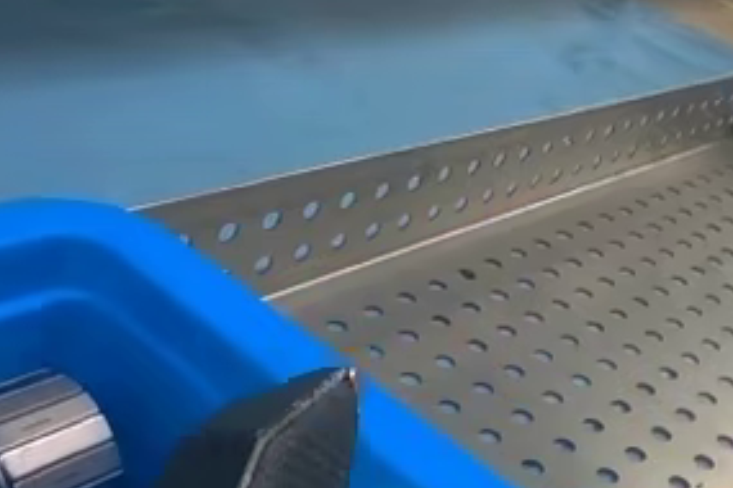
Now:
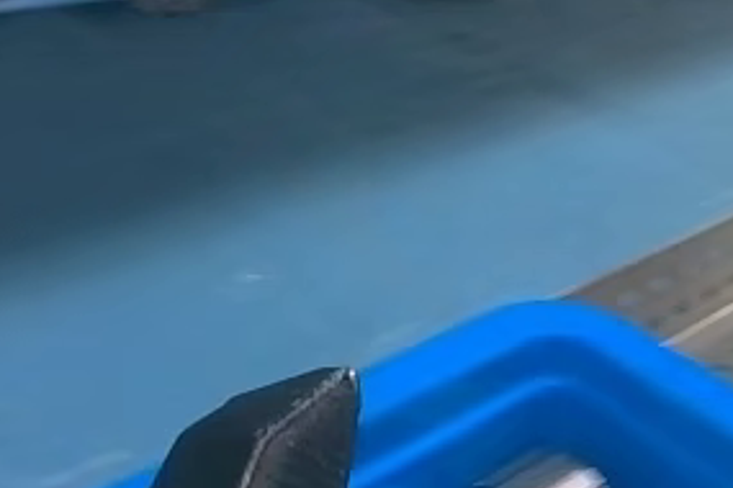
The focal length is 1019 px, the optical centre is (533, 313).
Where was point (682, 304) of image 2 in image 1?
[305, 249]
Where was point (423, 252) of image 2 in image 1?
[8, 165]
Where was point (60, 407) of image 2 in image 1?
out of view
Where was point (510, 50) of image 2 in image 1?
out of view
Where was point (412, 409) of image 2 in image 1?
out of view
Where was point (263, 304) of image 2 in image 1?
out of view
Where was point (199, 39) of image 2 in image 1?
out of view
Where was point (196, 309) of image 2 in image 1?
out of view
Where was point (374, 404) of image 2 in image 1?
out of view
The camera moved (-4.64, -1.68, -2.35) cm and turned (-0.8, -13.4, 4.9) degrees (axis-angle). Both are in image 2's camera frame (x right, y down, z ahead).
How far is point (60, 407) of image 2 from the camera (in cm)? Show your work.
Match in image 1: out of view, so can't triangulate
Depth by eye ≈ 26.1 cm
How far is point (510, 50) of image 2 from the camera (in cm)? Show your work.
Match in image 1: out of view, so can't triangulate
Depth by eye ≈ 51.5 cm
